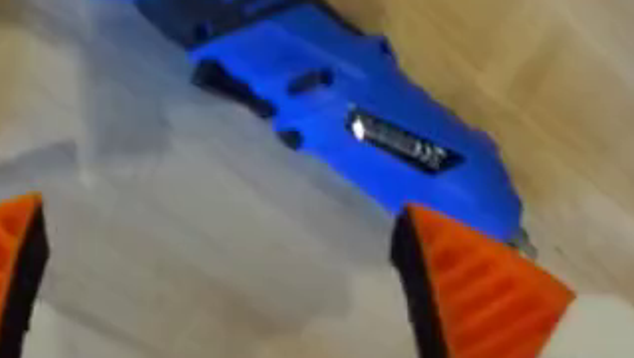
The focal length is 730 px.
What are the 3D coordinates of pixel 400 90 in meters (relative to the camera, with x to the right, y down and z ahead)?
(0.030, -0.033, 0.281)

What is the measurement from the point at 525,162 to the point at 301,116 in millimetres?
134

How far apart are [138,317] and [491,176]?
157 millimetres

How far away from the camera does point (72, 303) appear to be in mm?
292

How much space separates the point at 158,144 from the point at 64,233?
2.08 inches

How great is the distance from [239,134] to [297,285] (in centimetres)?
7.5

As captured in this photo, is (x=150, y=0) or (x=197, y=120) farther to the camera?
(x=197, y=120)

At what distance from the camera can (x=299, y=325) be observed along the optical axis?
333mm

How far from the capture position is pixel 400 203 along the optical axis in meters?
0.295

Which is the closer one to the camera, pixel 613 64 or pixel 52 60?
pixel 52 60

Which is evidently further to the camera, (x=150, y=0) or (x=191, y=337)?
(x=191, y=337)

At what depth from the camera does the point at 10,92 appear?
26.5 centimetres

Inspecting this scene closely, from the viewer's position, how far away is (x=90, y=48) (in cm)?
27.2

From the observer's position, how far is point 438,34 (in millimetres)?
325

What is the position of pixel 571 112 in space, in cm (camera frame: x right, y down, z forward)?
(11.6, -3.1, 35.9)

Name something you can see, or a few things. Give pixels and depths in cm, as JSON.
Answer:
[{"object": "blue screwdriver", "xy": [301, 74], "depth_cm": 26.5}]

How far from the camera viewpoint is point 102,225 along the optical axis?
289mm

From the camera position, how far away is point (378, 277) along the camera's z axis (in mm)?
342
